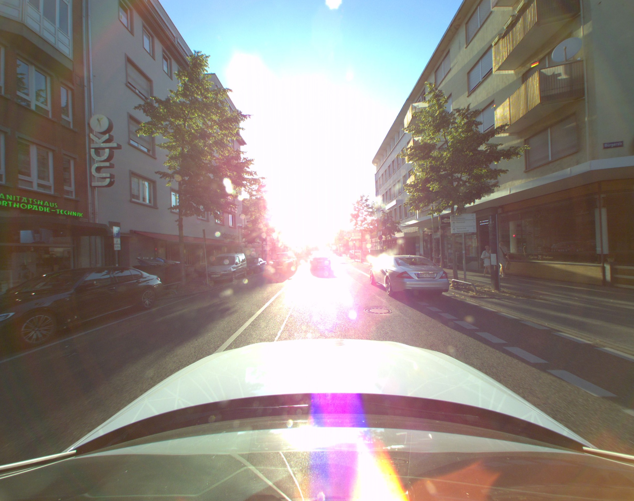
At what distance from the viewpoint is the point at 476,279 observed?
37.0ft

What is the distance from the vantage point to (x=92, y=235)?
9664 mm

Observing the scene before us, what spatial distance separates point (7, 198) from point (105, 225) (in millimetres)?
2488

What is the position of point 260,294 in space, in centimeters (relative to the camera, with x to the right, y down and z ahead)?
(-226, 165, 874)

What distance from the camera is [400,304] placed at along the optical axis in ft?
22.6

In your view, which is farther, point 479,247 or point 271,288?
point 479,247

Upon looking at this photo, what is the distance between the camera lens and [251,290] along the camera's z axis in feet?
33.6

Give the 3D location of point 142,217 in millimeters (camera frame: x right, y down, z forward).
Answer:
(-10173, -1753, 13482)

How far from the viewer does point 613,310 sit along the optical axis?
5.79m

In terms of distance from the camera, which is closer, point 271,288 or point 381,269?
point 381,269

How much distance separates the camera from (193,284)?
1366cm

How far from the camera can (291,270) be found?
1919 cm

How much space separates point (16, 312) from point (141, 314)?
2465 millimetres

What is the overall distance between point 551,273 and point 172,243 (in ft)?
59.7

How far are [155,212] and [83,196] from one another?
448cm

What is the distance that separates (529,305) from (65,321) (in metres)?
11.3

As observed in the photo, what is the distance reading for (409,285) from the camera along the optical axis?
7311mm

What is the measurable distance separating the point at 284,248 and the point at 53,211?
172 feet

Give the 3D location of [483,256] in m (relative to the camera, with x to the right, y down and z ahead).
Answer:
(8.17, 0.39, 11.97)

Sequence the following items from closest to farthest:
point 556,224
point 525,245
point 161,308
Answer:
point 161,308 → point 525,245 → point 556,224

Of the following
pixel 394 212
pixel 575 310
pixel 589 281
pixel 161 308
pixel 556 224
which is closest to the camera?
pixel 575 310

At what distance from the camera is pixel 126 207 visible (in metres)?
12.4
